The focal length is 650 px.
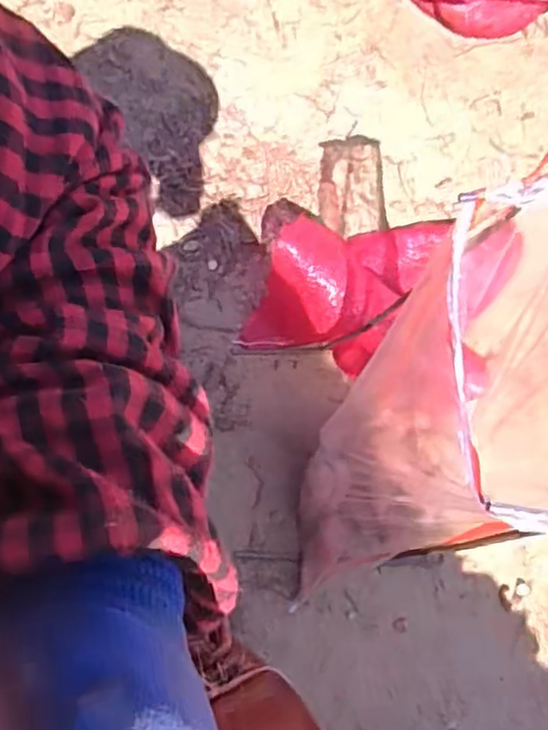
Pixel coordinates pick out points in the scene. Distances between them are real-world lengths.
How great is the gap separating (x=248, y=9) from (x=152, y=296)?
1.580m

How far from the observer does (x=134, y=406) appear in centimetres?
19.2

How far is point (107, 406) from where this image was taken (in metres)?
0.182

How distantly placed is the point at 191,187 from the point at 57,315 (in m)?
1.270

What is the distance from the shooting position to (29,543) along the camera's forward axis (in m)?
0.151

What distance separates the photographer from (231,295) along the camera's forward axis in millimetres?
1362

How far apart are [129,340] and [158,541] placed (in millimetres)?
78

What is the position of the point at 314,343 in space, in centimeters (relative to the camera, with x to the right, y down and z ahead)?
(6.6, -3.2, 134.5)

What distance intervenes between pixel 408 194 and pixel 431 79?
29.5 centimetres

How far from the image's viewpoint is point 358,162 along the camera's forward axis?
1522 mm

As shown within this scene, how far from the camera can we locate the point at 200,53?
5.119 feet

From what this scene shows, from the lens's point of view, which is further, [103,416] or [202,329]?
[202,329]

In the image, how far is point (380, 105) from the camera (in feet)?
5.200

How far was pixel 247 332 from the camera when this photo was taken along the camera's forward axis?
133.7cm

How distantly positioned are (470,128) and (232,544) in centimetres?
107.2

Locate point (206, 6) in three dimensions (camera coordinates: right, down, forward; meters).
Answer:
(-0.179, -0.826, 1.611)

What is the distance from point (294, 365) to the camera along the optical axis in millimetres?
1333

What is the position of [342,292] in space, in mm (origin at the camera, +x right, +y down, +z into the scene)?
(105, -116, 1171)

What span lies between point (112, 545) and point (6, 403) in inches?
2.40
